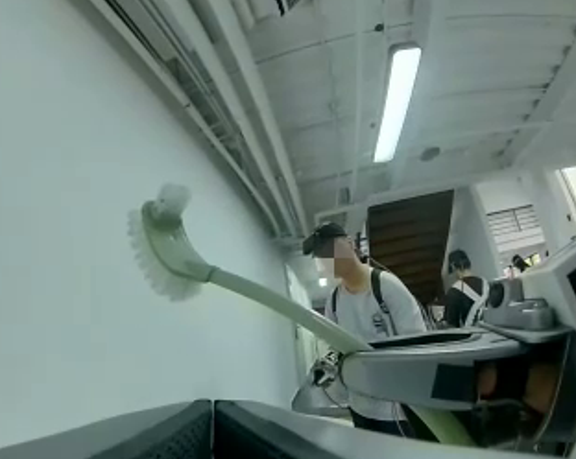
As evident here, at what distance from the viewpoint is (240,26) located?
129.7cm

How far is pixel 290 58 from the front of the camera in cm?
182.2

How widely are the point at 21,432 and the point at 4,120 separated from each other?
808 mm

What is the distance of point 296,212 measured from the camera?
319.5 cm

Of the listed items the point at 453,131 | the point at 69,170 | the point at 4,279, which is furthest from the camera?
the point at 453,131

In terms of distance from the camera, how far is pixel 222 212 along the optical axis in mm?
2017

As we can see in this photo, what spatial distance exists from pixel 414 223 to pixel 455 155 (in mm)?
1151

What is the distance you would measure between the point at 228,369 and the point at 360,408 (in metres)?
0.78

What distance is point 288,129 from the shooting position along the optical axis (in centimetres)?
244.5

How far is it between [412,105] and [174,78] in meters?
2.01

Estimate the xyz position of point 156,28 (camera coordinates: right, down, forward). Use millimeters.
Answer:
(-569, -1002, 1112)

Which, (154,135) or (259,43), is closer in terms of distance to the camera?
(154,135)

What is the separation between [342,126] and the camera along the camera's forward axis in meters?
2.50

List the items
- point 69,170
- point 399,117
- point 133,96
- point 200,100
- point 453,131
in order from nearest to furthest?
1. point 69,170
2. point 133,96
3. point 200,100
4. point 399,117
5. point 453,131

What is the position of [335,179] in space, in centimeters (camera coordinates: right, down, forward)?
(53.7, -56.2, 324.1)

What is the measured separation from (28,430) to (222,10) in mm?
1720

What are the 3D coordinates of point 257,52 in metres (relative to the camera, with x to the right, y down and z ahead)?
(-0.148, -1.176, 1.722)

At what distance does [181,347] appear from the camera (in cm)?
109.1

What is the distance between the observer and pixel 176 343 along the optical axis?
1.06 metres

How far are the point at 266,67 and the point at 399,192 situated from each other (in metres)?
2.45

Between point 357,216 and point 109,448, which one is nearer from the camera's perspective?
point 109,448

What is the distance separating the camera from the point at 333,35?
1.72m
